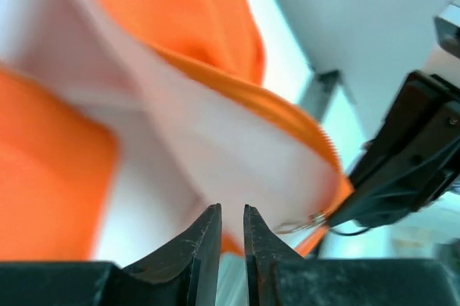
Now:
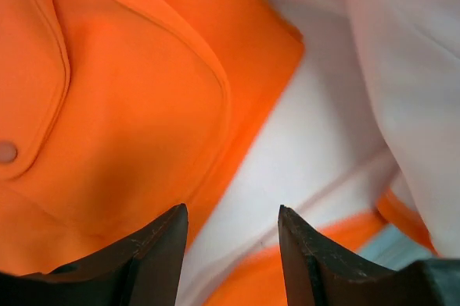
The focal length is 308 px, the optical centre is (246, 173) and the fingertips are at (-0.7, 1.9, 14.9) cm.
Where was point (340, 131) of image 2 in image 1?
[164, 199]
